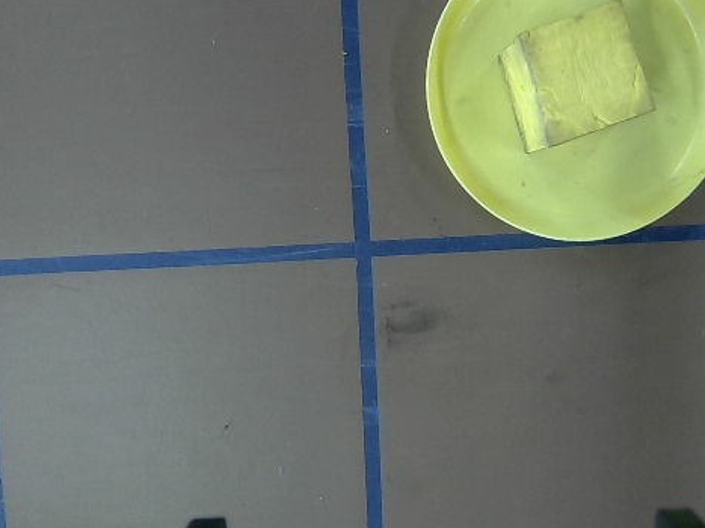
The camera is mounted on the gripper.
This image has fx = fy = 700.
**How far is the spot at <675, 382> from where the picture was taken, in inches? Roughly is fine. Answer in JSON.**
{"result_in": 17}

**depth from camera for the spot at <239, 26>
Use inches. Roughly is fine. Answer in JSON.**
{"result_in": 17}

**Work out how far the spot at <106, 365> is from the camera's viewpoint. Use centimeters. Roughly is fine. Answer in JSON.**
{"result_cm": 45}

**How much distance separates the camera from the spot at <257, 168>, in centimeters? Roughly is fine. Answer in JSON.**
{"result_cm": 44}

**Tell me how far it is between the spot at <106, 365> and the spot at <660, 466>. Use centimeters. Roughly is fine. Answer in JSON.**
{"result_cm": 36}

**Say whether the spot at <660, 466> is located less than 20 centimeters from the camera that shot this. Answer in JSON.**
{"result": false}

